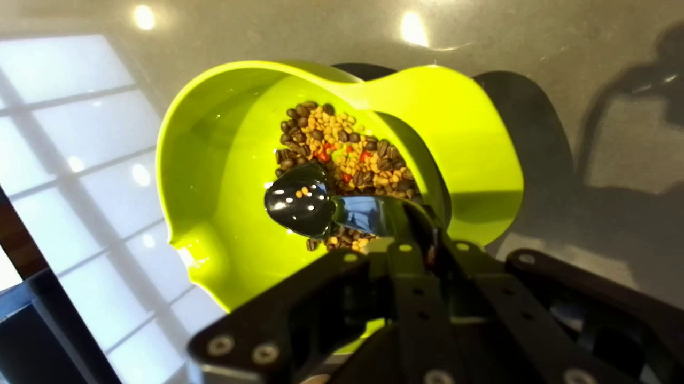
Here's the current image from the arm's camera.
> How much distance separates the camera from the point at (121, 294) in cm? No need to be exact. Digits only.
55
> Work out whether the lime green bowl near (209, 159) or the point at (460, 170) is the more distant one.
lime green bowl near (209, 159)
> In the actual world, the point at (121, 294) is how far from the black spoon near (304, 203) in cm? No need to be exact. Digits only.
42
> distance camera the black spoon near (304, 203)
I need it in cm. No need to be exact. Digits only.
26
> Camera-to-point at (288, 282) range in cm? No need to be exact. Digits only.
11
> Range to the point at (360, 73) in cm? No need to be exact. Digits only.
26
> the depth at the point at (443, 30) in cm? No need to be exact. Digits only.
23
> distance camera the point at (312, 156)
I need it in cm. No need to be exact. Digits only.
29
